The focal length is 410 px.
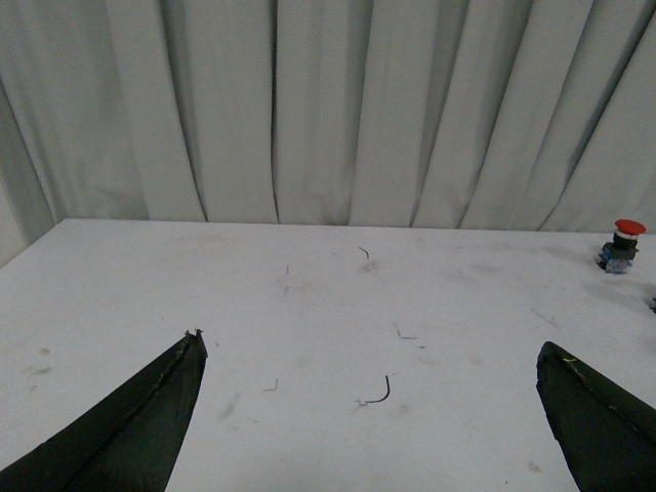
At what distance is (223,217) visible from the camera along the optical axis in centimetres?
69.2

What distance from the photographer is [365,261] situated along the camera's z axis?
0.614m

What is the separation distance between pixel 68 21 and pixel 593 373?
65.6 cm

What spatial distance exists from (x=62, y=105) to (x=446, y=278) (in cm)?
59.6

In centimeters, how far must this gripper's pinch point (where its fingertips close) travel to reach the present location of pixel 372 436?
30.0

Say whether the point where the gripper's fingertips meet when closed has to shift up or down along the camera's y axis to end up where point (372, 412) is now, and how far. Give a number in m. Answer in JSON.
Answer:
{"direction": "down", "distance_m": 0.130}

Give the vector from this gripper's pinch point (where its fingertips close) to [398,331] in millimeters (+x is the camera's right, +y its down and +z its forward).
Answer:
(73, 73, 383)

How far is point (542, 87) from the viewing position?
0.541m

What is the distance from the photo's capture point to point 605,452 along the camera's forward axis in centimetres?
7.9

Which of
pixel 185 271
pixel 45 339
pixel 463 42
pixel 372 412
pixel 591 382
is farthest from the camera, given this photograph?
pixel 185 271

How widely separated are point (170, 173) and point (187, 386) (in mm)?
600

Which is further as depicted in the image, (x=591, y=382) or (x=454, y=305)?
(x=454, y=305)

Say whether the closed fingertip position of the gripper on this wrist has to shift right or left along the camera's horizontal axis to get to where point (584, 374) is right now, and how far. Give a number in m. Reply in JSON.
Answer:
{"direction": "right", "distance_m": 0.045}

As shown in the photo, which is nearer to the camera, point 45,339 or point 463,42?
point 45,339

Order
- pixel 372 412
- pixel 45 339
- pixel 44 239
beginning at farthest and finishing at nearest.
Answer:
pixel 44 239 > pixel 45 339 > pixel 372 412

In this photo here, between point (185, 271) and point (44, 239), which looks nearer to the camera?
point (185, 271)

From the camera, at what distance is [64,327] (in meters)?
0.471

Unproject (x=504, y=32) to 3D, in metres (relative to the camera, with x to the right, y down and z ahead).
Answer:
(0.227, -0.283, 0.522)

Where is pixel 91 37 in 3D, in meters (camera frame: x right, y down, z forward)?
(-0.307, -0.278, 0.524)

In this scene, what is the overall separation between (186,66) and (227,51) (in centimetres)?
6.4

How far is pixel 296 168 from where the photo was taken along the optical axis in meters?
0.631

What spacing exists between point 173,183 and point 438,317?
445mm

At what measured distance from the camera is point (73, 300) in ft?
1.685

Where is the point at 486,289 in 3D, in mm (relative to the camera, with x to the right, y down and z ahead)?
(217, 52, 564)

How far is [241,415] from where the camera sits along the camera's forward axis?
376 millimetres

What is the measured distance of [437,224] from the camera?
70.9cm

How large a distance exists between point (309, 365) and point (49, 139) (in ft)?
1.700
